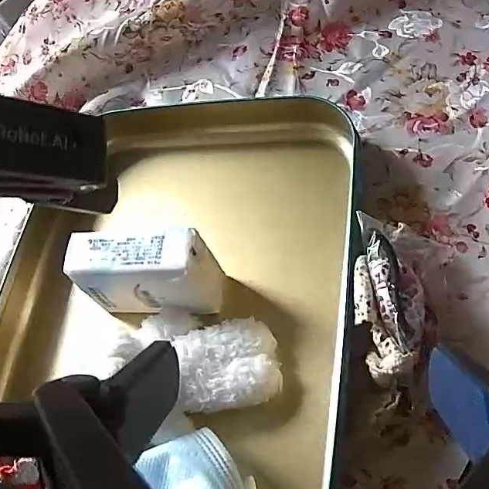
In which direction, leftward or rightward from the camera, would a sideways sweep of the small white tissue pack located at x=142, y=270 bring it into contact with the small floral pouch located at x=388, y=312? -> rightward
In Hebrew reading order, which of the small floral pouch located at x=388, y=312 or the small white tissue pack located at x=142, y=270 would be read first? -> the small floral pouch
